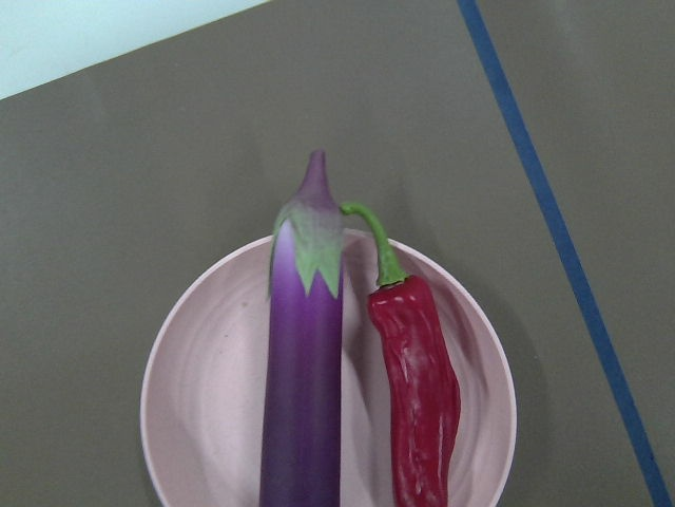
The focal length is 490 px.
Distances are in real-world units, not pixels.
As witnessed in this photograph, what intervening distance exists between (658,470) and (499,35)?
0.27 meters

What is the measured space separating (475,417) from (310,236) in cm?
14.1

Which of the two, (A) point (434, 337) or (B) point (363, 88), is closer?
(A) point (434, 337)

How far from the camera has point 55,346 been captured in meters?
0.29

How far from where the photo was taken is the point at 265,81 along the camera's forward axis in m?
0.30

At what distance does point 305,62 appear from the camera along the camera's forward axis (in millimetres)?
298

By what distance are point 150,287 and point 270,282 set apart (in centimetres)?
9.7

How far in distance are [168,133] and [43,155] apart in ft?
0.26

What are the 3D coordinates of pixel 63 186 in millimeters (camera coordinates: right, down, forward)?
(-167, -42, 298)

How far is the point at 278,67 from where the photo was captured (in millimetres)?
298

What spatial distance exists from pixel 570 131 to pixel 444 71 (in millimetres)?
83

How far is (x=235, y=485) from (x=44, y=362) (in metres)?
0.14

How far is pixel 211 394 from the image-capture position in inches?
11.09

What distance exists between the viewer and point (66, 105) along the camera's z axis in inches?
11.83

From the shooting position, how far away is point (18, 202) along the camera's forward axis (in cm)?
29.8

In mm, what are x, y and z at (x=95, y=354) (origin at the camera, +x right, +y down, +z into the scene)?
(-144, 59, 291)

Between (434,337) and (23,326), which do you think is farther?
(23,326)

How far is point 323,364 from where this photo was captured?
0.23 meters

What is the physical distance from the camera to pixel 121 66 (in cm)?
30.1

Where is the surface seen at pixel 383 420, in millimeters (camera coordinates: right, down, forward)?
(26, 95, 282)

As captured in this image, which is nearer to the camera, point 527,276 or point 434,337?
point 434,337
